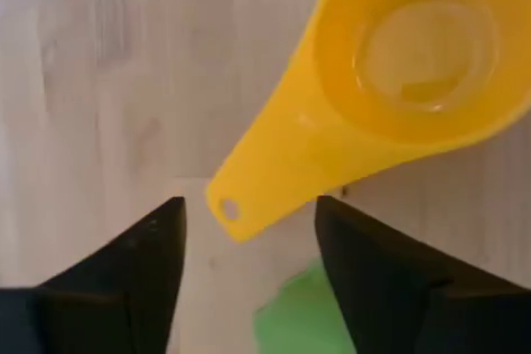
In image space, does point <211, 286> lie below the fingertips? Yes.
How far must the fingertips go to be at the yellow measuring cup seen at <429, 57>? 7.7 centimetres.
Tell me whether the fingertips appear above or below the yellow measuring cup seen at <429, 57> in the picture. Below.
